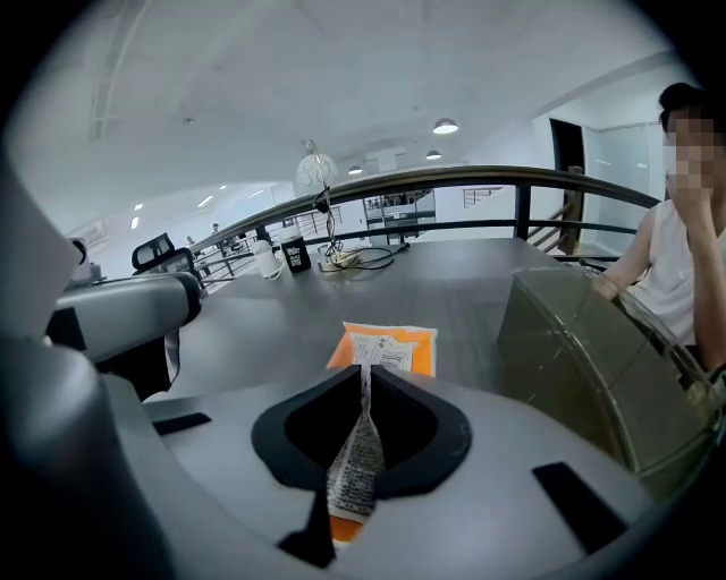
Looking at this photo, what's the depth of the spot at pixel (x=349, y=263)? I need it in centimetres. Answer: Estimated at 51.7 cm.
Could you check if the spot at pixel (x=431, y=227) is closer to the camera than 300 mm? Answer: no
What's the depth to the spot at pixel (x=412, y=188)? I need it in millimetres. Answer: Estimated at 628 mm.
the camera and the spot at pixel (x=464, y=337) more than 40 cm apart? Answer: no
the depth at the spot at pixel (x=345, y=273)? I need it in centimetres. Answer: That's 47.3 cm.
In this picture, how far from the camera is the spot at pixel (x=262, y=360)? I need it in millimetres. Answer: It's about 223 mm away.
